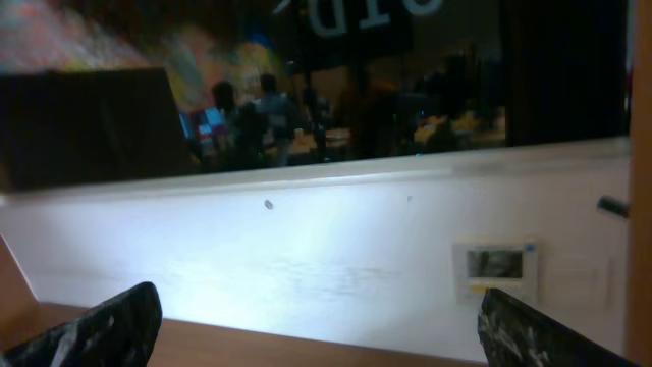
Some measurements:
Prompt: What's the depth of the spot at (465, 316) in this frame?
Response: About 60.4 cm.

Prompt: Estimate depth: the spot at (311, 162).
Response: About 66.6 cm.

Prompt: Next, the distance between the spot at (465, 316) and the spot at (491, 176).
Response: About 27.3 cm.

